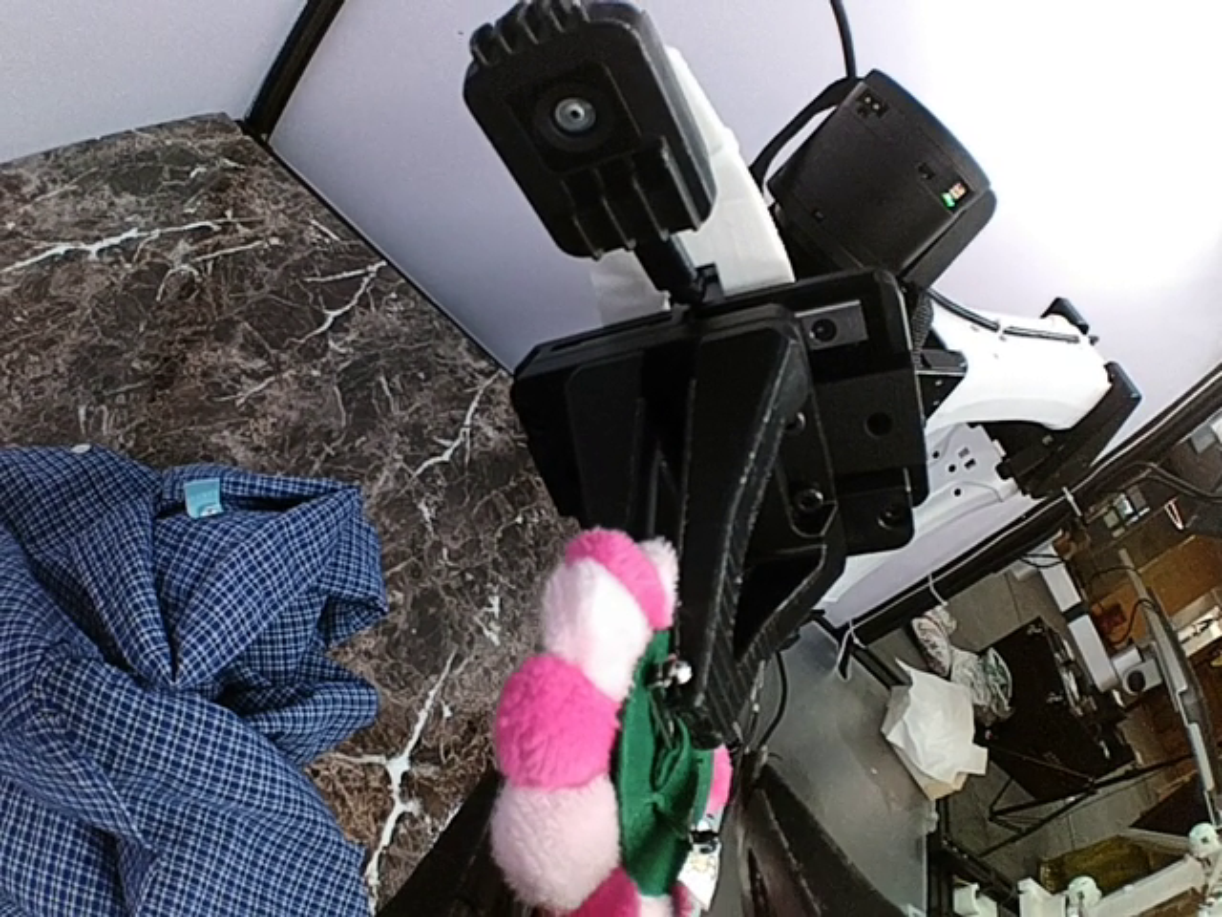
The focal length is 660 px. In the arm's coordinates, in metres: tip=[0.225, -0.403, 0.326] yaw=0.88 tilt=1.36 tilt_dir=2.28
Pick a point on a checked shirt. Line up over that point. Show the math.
Checked shirt: at (136, 705)
Going straight down, the gripper lands at: (616, 804)
Gap right in the picture ≈ -0.086 m
Gap up in the picture ≈ 0.059 m
Picture right, in the arm's axes = (cos(yaw), sin(yaw)) = (cos(0.88), sin(0.88)) = (0.637, 0.771)
Picture up, in the arm's axes = (-sin(yaw), cos(yaw)) = (-0.771, 0.637)
Move = gap right × picture right + gap up × picture up = -0.086 × (0.637, 0.771) + 0.059 × (-0.771, 0.637) = (-0.100, -0.029) m
New position = tip + move = (0.225, -0.403) + (-0.100, -0.029) = (0.125, -0.432) m
Distance to move = √((-0.100)² + (-0.029)²) = 0.104 m
Lined up to begin with (within 0.02 m)? 0.104 ≥ 0.02, so no
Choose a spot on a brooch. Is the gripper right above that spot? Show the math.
Brooch: at (564, 736)
Going straight down, the gripper lands at: (616, 804)
Gap right in the picture ≈ -0.027 m
Gap up in the picture ≈ -0.005 m (as if seen from straight overhead; perspective puts the point's pixel above the landing spot)
Picture right, in the arm's axes = (cos(yaw), sin(yaw)) = (cos(0.88), sin(0.88)) = (0.637, 0.771)
Picture up, in the arm's axes = (-sin(yaw), cos(yaw)) = (-0.771, 0.637)
Move = gap right × picture right + gap up × picture up = -0.027 × (0.637, 0.771) + (-0.005) × (-0.771, 0.637) = (-0.013, -0.024) m
New position = tip + move = (0.225, -0.403) + (-0.013, -0.024) = (0.212, -0.427) m
Distance to move = √((-0.013)² + (-0.024)²) = 0.027 m
Lined up (within 0.02 m)? 0.027 ≥ 0.02, so no
